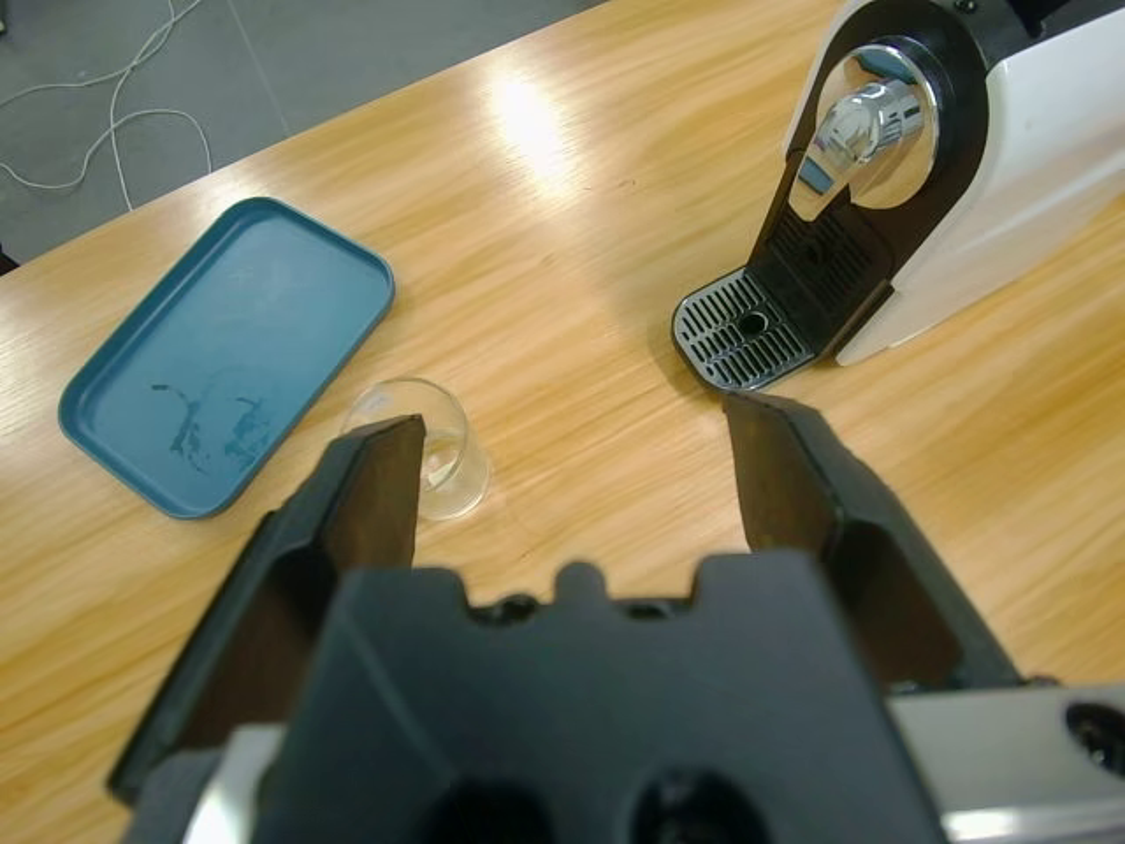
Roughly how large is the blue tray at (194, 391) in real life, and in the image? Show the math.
Real span ≈ 24.0 cm
Edges: (121, 478), (324, 228)
Span in the image = √((324 - 121)² + (478 - 228)²) = 322 px
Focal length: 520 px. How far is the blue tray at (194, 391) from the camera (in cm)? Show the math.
Distance = focal length · real span / span in the image = 520 · 24.0 / 322 = 38.8 cm
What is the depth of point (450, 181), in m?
0.435
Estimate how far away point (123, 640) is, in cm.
34.0
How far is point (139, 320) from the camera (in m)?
0.403
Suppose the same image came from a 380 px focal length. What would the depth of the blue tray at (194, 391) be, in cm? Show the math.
Distance = focal length · real span / span in the image = 380 · 24.0 / 322 = 28.3 cm
